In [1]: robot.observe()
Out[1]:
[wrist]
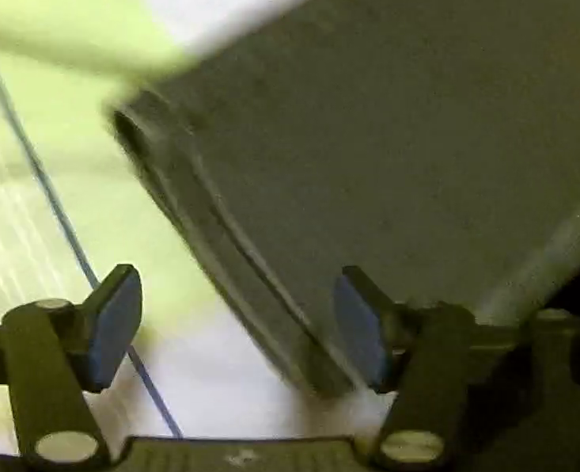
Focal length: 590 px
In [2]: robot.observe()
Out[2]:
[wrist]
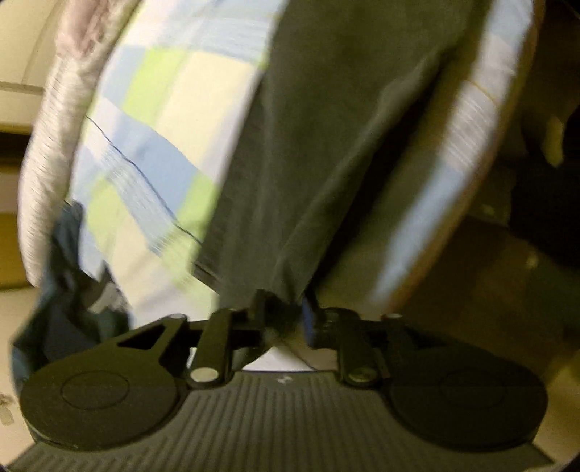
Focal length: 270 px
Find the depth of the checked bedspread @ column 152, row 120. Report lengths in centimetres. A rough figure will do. The checked bedspread @ column 152, row 120 sits about 36 centimetres away.
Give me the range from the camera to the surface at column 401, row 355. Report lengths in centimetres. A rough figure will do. I'd estimate 6 centimetres.
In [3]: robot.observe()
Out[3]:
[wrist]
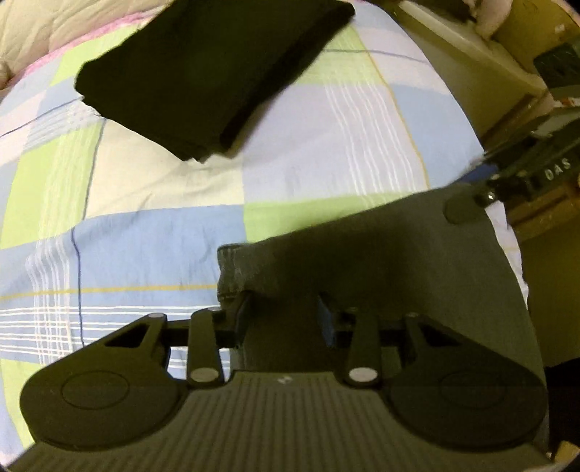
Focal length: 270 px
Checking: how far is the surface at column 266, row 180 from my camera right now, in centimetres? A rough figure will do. It's 24 centimetres away.
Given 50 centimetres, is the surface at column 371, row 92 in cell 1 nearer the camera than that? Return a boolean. True
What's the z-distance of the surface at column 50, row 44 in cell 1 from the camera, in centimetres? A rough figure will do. The camera is 20 centimetres from the surface at column 50, row 44 in cell 1.
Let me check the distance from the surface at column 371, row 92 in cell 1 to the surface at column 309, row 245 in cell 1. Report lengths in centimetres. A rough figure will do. Close to 7 centimetres.
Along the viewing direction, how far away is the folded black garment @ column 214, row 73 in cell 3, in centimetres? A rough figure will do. Looks like 24 centimetres.
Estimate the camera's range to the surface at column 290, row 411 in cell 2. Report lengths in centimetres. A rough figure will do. 5 centimetres.
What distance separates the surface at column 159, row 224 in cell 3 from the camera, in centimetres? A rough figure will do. Depth: 22 centimetres.
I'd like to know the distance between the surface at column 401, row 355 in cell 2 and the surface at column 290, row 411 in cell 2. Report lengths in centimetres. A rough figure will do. Roughly 4 centimetres.
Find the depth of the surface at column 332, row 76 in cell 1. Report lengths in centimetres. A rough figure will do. Roughly 23 centimetres.
